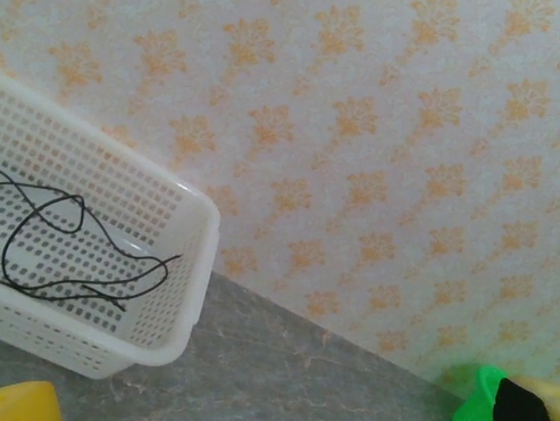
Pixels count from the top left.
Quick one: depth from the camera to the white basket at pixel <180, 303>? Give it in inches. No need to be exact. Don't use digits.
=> Sixteen inches.
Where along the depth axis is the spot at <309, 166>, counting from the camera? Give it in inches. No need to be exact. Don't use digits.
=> Twenty-two inches.
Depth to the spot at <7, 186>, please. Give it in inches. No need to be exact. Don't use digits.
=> Twenty inches.
